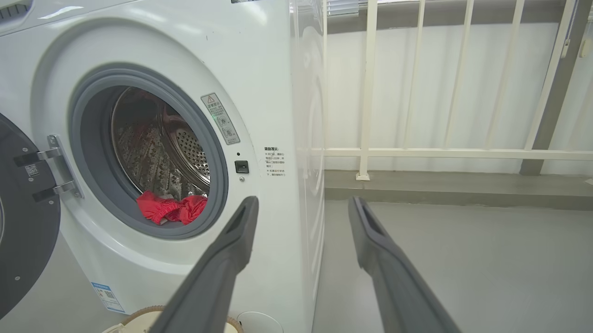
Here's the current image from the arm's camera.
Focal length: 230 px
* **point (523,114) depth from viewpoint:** 112 centimeters
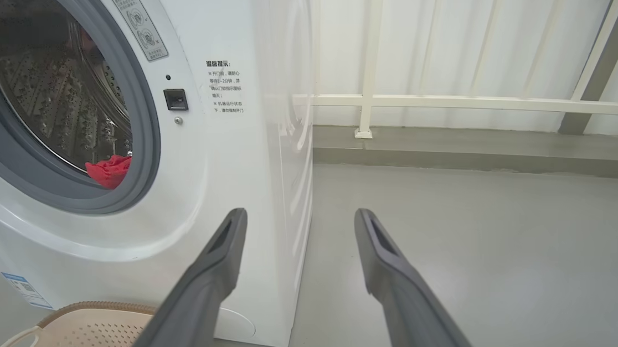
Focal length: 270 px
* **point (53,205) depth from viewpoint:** 38 centimeters
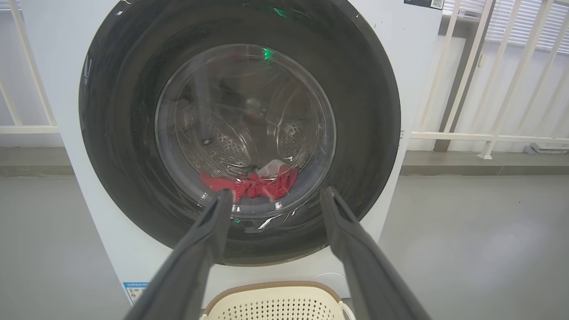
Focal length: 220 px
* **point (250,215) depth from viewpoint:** 45 centimeters
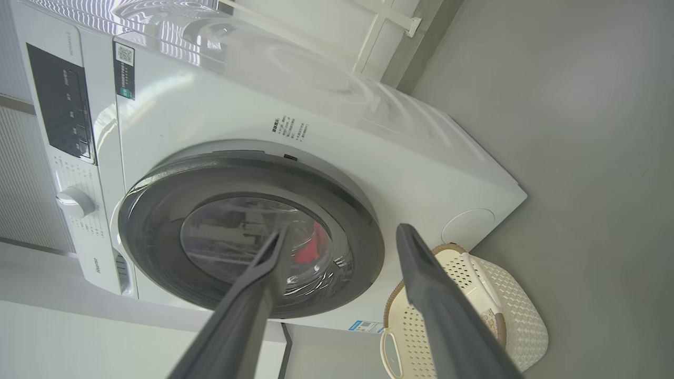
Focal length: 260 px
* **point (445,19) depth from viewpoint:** 97 centimeters
